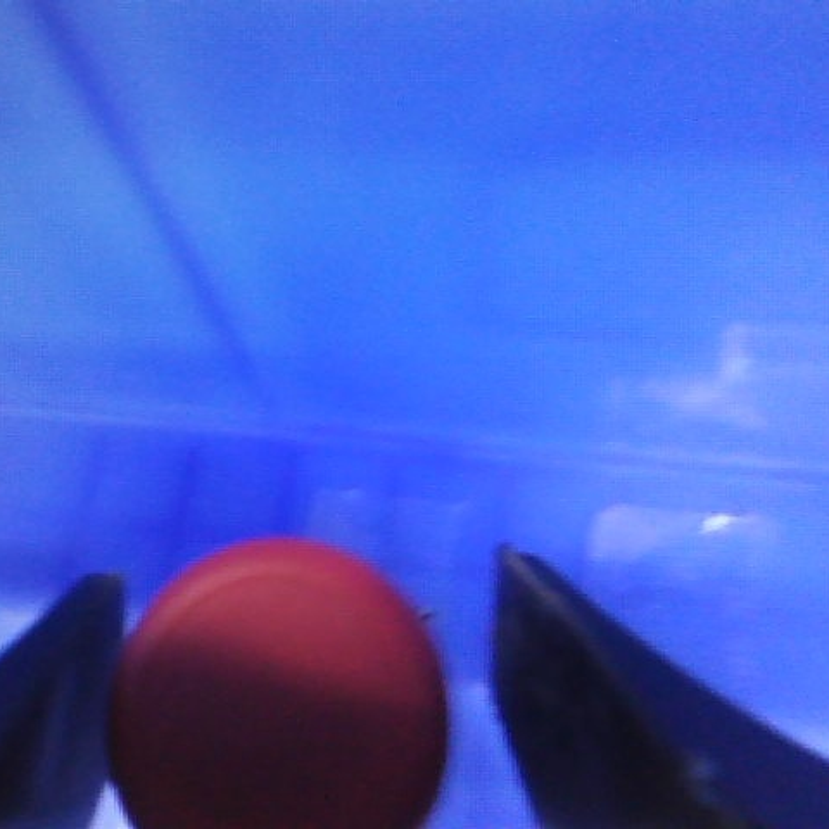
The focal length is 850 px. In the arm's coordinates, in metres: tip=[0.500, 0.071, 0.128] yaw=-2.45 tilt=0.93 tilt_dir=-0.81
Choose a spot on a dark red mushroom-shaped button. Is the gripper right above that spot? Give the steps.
Dark red mushroom-shaped button: at (280, 698)
Going straight down, the gripper lands at: (313, 628)
Offset right in the image ≈ -0.002 m
Offset up in the image ≈ -0.014 m
Image right, in the arm's axes = (cos(yaw), sin(yaw)) = (cos(-2.45), sin(-2.45)) = (-0.770, -0.638)
Image up, in the arm's axes = (-sin(yaw), cos(yaw)) = (0.638, -0.770)
Move = offset right · image right + offset up · image up = -0.002 · (-0.770, -0.638) + (-0.014) · (0.638, -0.770) = (-0.007, 0.012) m
Goal = tip + move = (0.500, 0.071) + (-0.007, 0.012) = (0.493, 0.083) m
Length of the move = √((-0.007)² + 0.012²) = 0.014 m
Lined up (within 0.02 m)? 0.014 < 0.02, so yes
